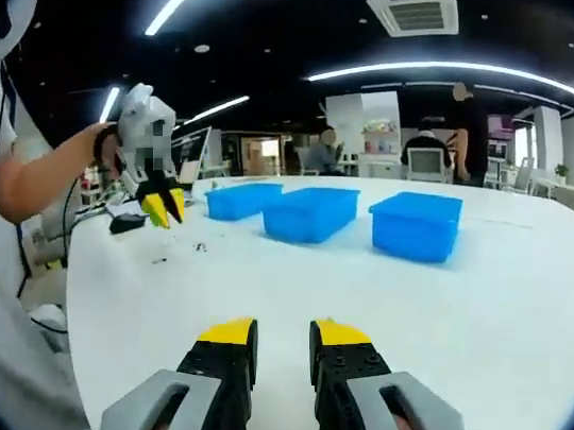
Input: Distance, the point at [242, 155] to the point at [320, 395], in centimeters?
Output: 473.8 centimeters
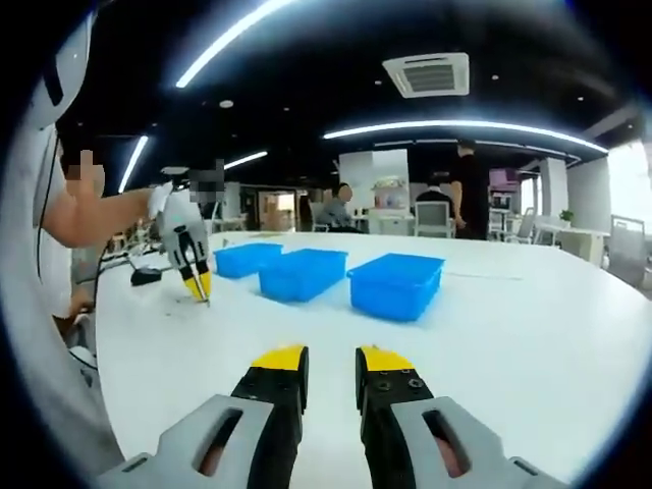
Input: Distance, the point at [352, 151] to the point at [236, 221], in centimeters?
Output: 304.0 centimeters
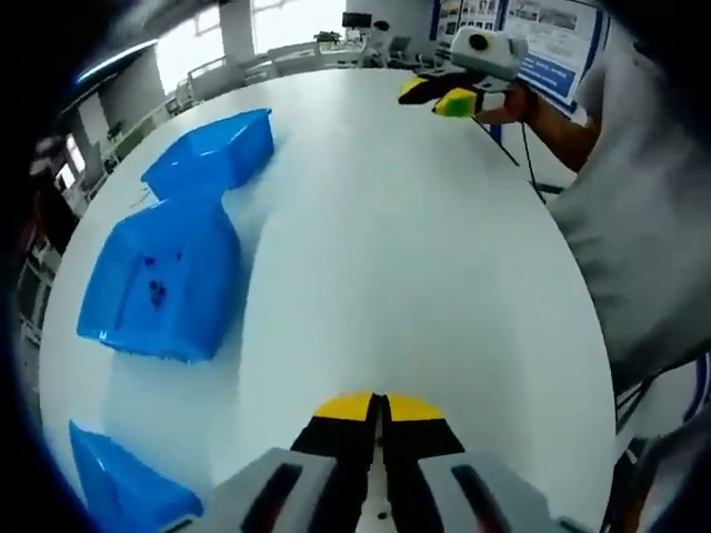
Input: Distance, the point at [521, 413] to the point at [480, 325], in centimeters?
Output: 7.0 centimeters
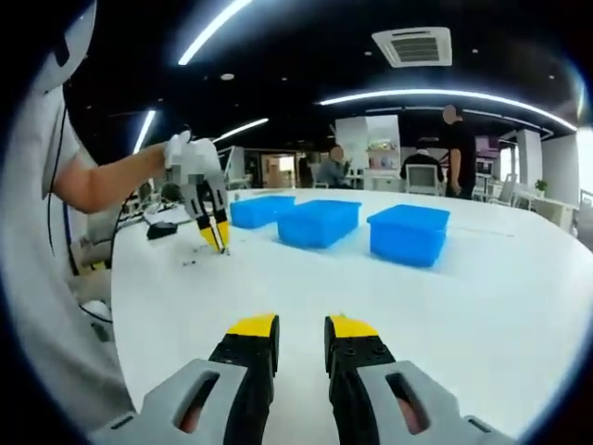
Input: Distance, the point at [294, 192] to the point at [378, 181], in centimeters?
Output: 226.6 centimeters
